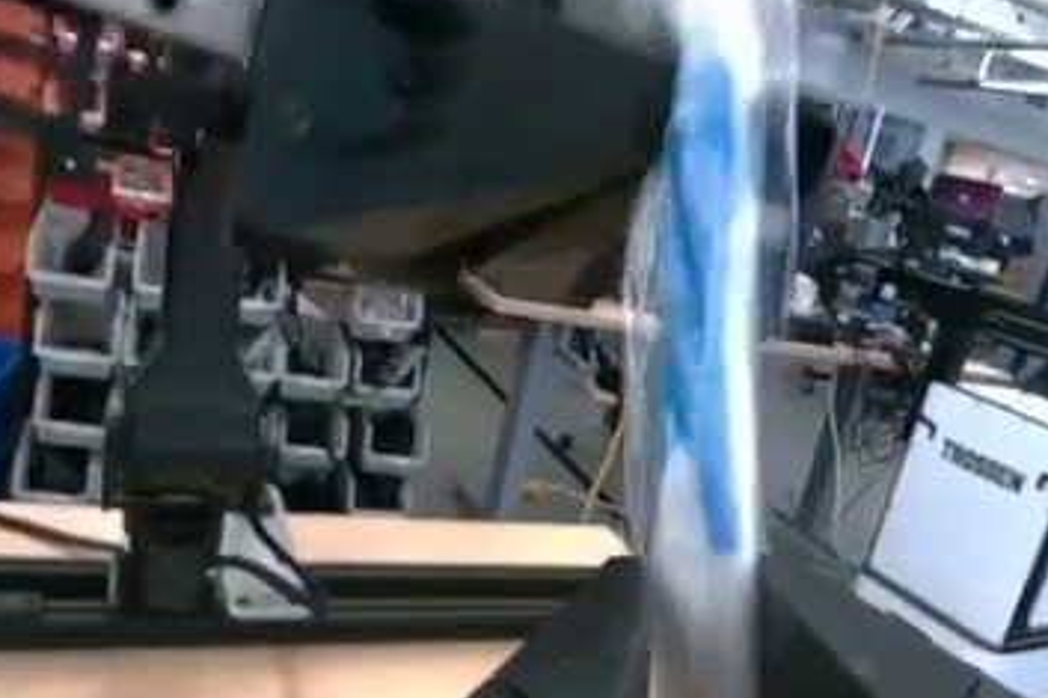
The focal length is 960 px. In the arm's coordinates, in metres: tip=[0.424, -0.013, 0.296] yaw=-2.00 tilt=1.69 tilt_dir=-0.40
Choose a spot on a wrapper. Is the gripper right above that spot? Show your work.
Wrapper: at (705, 337)
Going straight down, the gripper lands at: (696, 591)
Error right in the picture: about -0.006 m
Error up in the picture: about -0.001 m
Picture right, in the arm's axes = (cos(yaw), sin(yaw)) = (cos(-2.00), sin(-2.00)) = (-0.416, -0.909)
Picture up, in the arm's axes = (-sin(yaw), cos(yaw)) = (0.909, -0.416)
Move = error right * picture right + error up * picture up = -0.006 * (-0.416, -0.909) + (-0.001) * (0.909, -0.416) = (0.002, 0.006) m
Goal = tip + move = (0.424, -0.013) + (0.002, 0.006) = (0.426, -0.007) m
Distance to move = sqrt(0.002^2 + 0.006^2) = 0.006 m
Lined up (within 0.02 m)? 0.006 < 0.02, so yes
